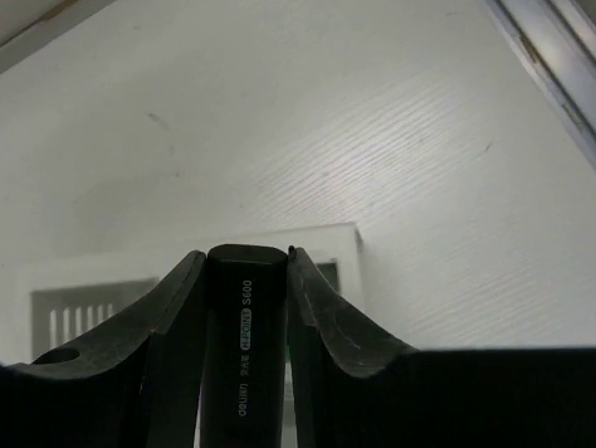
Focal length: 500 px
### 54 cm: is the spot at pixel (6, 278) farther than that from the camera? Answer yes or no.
No

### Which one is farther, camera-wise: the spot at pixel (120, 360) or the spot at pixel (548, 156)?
spot at pixel (548, 156)

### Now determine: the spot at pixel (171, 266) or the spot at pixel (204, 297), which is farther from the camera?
spot at pixel (171, 266)

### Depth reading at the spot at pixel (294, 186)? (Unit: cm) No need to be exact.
37

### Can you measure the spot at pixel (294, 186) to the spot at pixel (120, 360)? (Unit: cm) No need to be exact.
31

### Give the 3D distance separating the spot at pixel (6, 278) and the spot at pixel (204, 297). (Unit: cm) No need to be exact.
36

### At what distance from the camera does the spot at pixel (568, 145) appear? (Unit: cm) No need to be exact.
34

